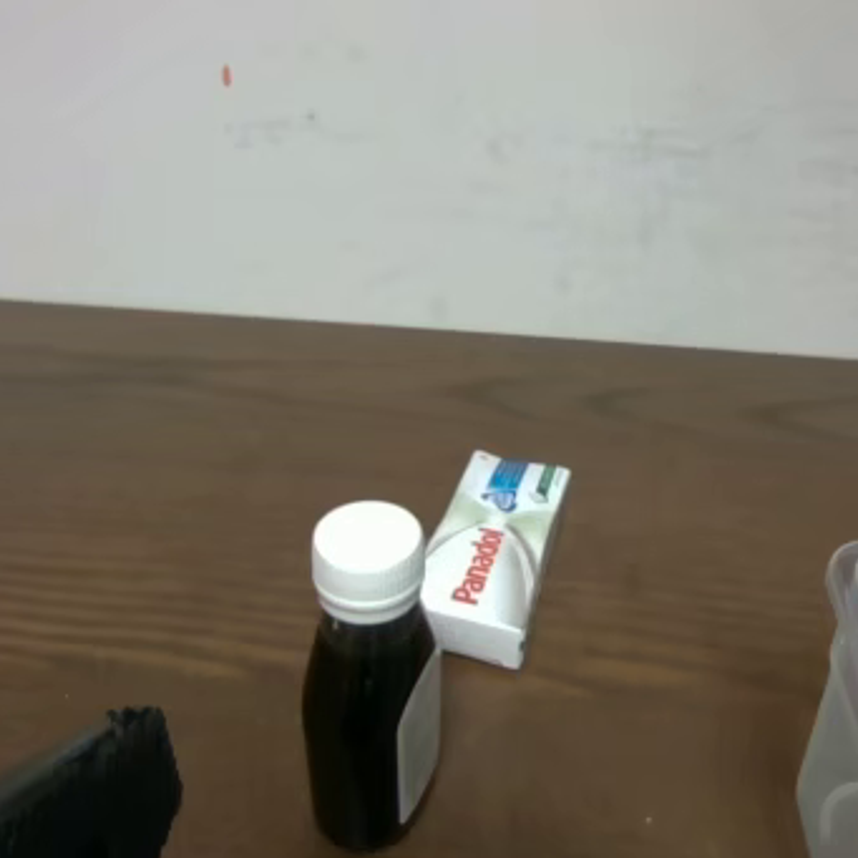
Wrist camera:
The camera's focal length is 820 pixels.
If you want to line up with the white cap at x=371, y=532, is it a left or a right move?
left
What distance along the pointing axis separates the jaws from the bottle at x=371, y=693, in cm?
10.1 cm
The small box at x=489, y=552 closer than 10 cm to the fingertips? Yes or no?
no
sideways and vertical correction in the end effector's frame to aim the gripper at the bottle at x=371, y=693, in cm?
4.6 cm left; 8.5 cm down
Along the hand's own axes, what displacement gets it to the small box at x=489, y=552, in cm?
2.2 cm left; 11.8 cm down; 22.3 cm forward
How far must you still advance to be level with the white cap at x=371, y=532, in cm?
11.8 cm
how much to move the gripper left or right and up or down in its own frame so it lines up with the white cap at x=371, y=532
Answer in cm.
4.6 cm left; 4.3 cm down
